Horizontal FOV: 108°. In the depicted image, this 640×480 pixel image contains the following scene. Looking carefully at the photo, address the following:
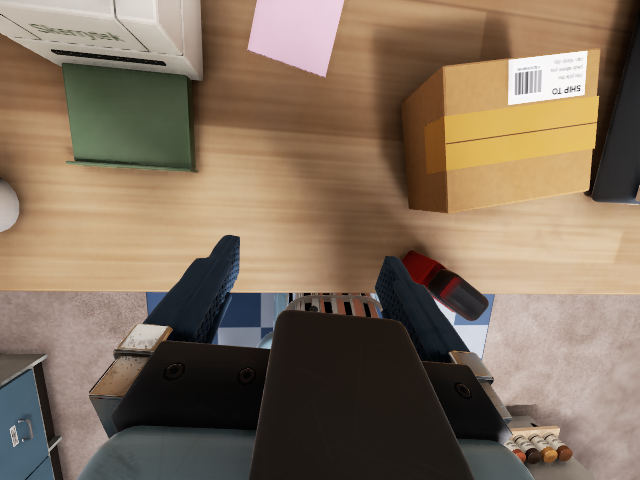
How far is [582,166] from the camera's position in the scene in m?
0.196

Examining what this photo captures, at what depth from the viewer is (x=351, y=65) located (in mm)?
227

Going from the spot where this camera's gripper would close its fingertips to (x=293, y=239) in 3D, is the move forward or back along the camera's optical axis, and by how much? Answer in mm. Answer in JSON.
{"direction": "forward", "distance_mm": 96}

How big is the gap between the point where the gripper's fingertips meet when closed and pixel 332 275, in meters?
0.112

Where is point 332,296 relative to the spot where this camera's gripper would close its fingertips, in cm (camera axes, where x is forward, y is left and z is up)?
(64.3, -4.8, -17.8)

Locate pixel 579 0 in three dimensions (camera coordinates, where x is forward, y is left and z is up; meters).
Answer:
(0.238, -0.265, 0.244)

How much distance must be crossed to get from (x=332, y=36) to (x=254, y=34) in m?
0.072

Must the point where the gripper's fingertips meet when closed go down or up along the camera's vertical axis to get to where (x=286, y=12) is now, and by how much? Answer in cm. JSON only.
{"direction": "up", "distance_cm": 22.3}

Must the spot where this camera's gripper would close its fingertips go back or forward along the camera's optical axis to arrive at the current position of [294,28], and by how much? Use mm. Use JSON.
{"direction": "forward", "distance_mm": 58}

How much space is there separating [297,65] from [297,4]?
0.163 ft

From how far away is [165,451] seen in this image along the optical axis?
0.146 feet

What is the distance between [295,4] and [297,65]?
0.049 meters

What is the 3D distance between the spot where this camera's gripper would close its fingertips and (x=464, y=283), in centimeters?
13.4

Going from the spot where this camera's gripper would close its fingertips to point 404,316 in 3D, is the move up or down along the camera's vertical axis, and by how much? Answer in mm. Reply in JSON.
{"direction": "down", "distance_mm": 24}

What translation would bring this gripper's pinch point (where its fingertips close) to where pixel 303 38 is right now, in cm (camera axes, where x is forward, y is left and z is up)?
(6.0, 1.0, 20.4)

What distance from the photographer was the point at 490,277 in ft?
0.940

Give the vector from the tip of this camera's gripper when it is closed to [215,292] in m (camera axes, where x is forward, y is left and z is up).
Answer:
(-0.056, 0.040, -0.007)

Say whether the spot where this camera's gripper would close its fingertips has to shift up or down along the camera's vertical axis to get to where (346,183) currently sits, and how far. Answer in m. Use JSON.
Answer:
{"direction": "up", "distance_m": 0.076}

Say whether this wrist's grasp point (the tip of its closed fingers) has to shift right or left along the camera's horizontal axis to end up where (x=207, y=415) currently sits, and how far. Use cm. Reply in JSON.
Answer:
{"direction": "left", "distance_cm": 1.9}

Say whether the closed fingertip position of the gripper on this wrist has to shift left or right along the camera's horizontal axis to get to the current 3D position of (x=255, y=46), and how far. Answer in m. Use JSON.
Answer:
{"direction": "left", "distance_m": 0.054}
